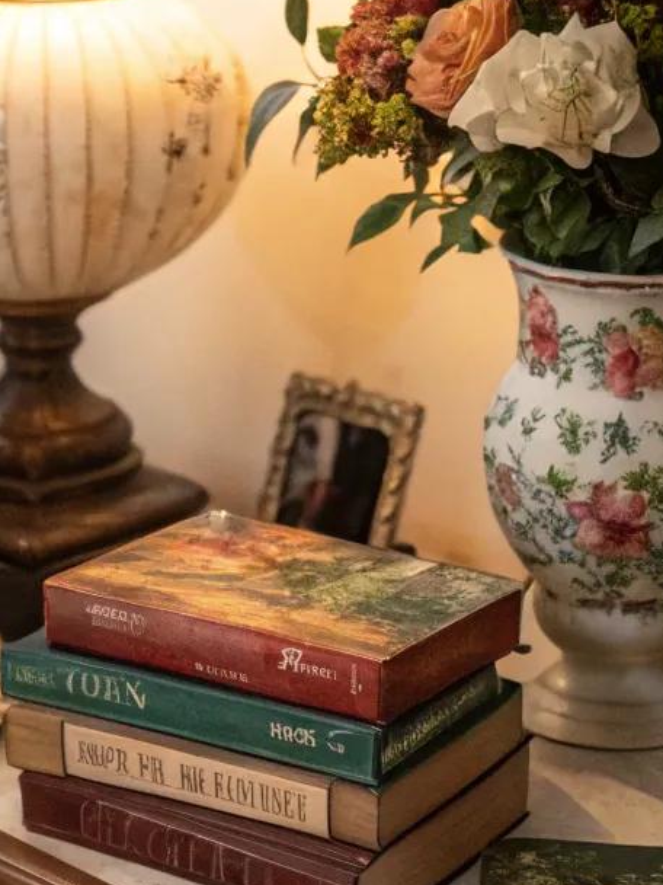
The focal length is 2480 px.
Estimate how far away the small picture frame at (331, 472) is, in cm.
169.1
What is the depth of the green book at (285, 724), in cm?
125.0
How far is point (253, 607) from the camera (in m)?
1.28
